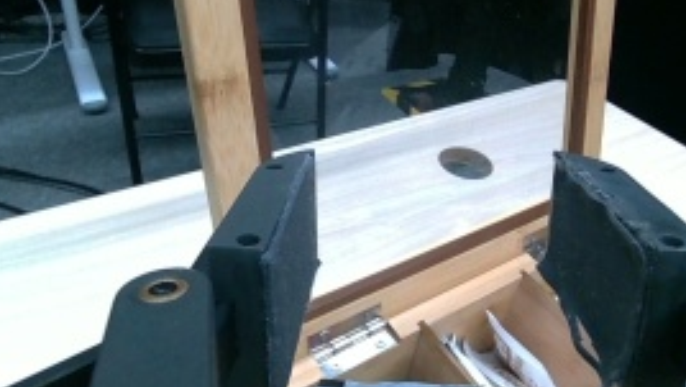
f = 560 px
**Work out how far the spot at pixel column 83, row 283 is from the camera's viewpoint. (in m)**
Roughly 0.357 m

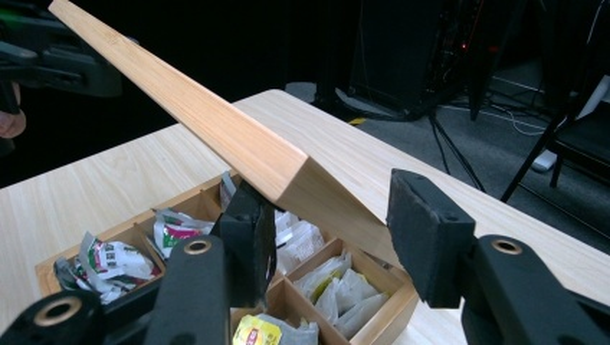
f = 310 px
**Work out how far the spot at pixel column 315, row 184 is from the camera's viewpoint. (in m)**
Roughly 0.077 m

